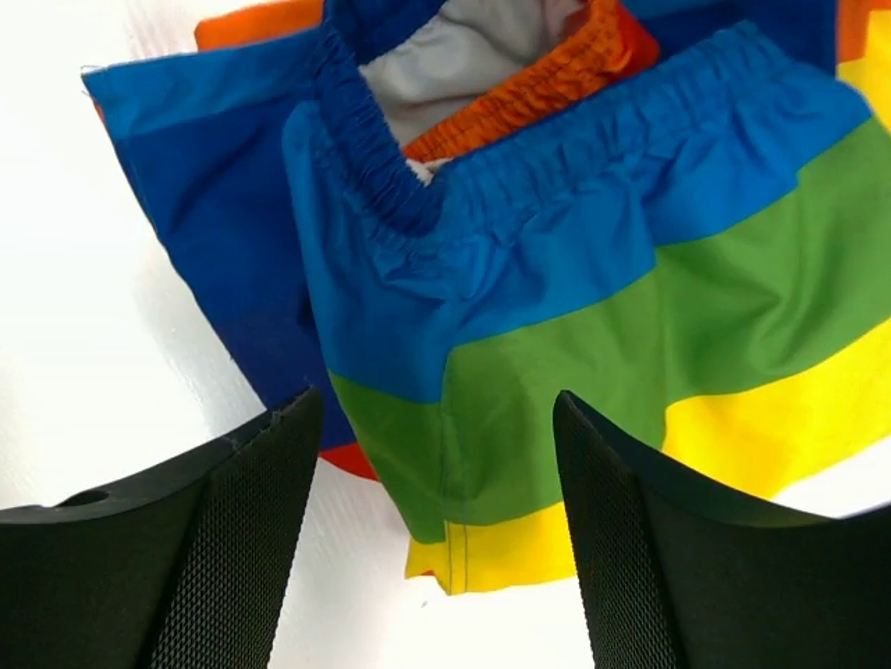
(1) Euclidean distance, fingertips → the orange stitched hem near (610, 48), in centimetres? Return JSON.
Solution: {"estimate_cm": 13.8}
